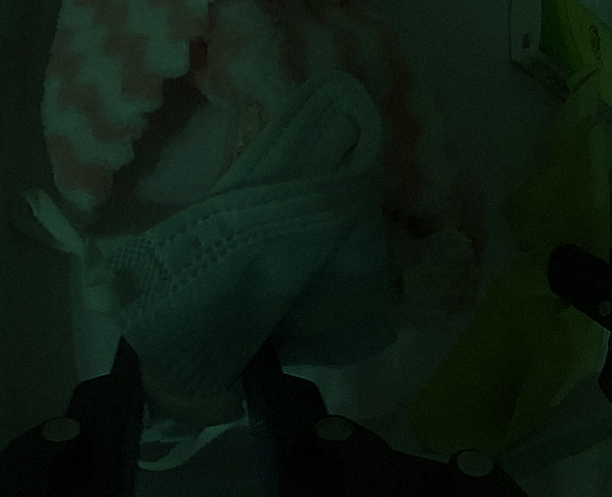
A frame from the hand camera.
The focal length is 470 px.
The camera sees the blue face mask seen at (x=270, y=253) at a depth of 10 centimeters.
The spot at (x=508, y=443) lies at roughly 15 centimeters from the camera.
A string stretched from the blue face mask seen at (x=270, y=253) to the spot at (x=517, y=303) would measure 11 centimeters.
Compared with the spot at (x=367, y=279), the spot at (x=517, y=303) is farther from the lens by 5 centimeters.
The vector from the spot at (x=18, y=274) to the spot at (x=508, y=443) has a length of 17 centimeters.
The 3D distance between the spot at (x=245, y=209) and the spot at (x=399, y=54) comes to 6 centimeters.
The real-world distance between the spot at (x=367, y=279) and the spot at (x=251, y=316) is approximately 3 centimeters.
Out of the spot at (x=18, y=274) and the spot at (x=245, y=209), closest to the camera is the spot at (x=245, y=209).
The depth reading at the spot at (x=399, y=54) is 12 centimeters.
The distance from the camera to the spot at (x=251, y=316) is 10 centimeters.
